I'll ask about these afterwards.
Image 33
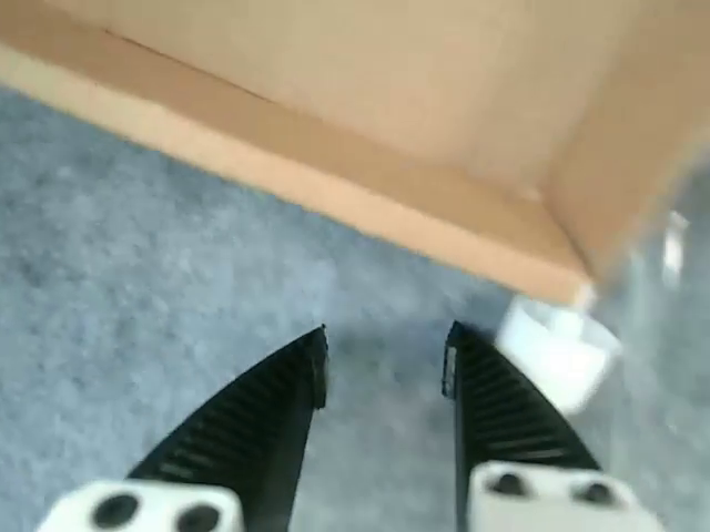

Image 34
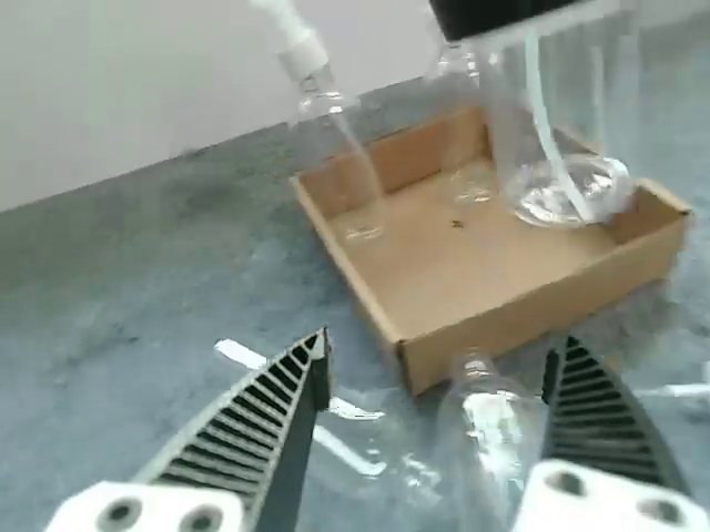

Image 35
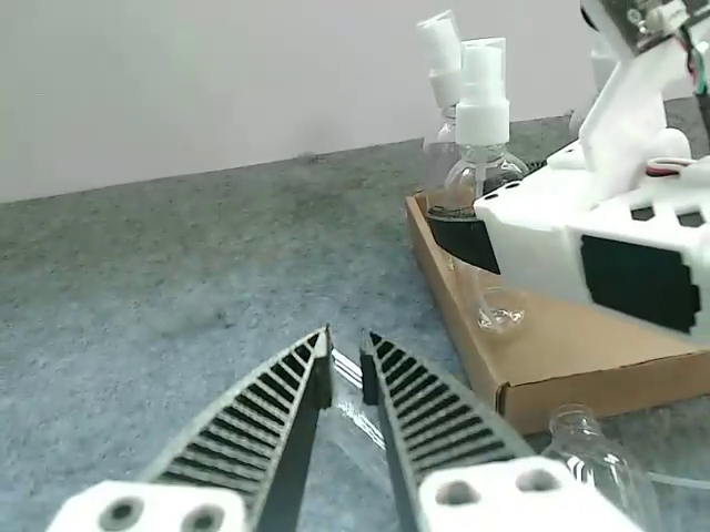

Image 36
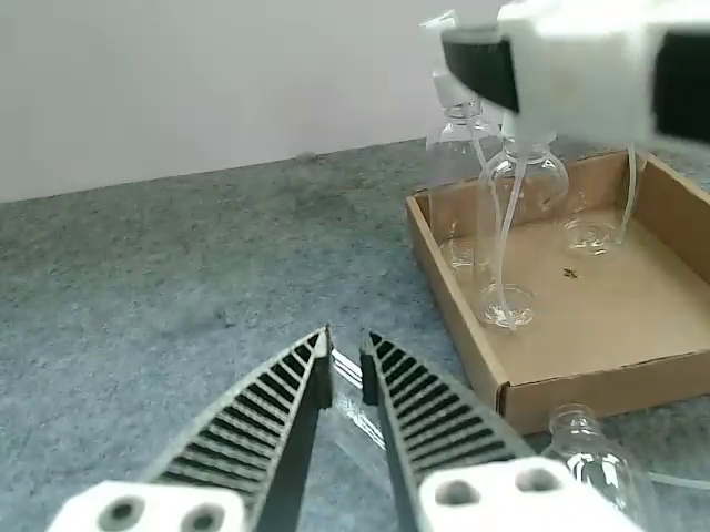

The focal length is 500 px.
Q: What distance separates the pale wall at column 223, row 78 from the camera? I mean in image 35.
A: 0.418 m
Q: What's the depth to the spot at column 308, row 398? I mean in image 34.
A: 0.113 m
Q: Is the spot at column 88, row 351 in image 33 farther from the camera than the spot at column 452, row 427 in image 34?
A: no
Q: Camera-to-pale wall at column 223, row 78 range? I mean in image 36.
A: 0.418 m
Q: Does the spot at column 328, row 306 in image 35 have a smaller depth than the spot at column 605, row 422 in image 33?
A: no
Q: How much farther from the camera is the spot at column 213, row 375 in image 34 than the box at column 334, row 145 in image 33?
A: 0.176 m
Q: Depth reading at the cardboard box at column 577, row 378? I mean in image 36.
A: 0.200 m
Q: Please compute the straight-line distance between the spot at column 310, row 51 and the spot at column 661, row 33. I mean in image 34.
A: 0.356 m
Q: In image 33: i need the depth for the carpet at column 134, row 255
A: 0.124 m
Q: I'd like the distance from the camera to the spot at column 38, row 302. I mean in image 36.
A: 0.348 m
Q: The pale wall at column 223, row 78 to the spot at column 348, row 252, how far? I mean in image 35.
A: 0.195 m
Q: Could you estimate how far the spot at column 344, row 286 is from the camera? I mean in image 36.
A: 0.319 m
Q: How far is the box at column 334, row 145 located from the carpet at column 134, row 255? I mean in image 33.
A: 0.064 m
